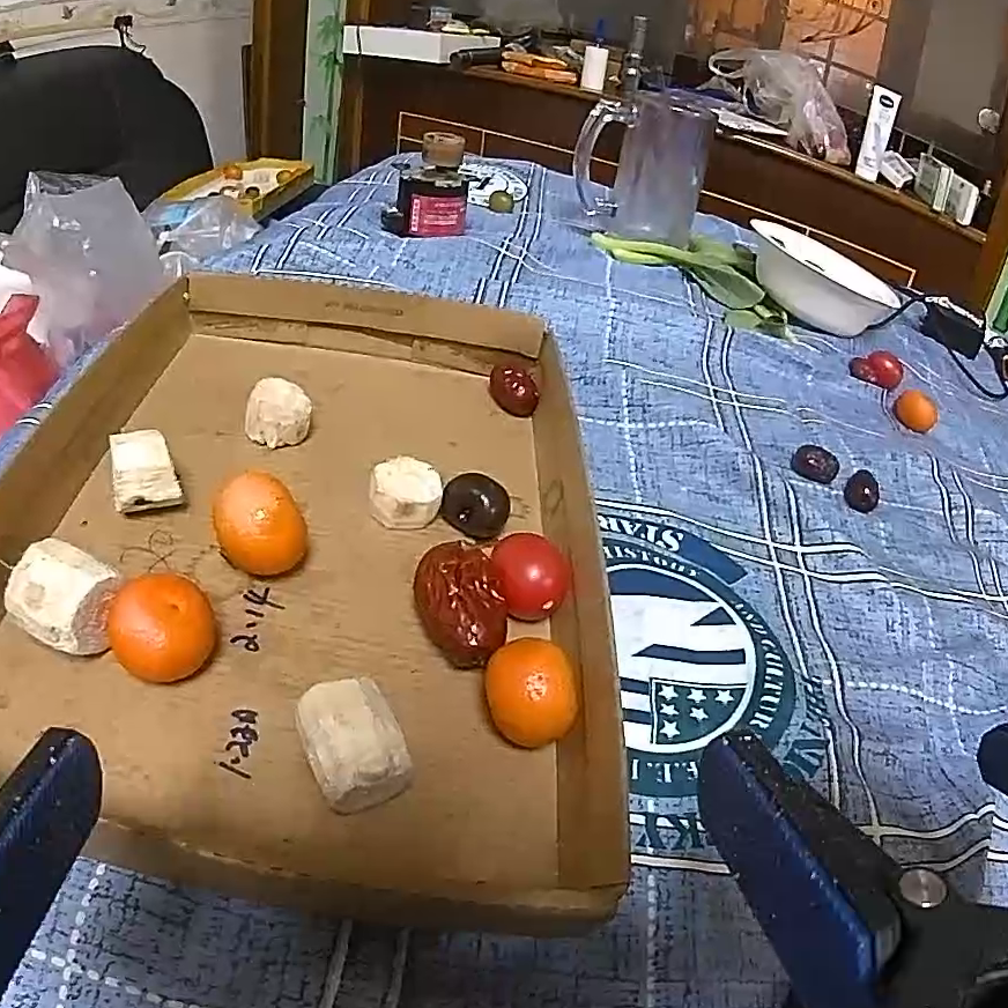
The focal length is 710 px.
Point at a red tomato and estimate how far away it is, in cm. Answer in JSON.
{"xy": [533, 576], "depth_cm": 24.1}
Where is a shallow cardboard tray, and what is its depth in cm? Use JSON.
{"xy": [220, 858], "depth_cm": 14.1}
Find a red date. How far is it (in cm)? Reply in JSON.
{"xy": [461, 602], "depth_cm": 22.6}
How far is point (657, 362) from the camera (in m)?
0.428
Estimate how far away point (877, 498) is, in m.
0.330
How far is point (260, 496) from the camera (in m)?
0.232
